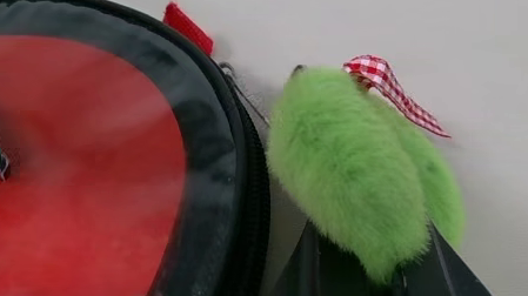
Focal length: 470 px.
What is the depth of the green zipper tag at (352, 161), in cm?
7.5
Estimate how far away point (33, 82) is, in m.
0.133
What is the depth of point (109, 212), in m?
0.111
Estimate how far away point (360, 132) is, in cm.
7.2
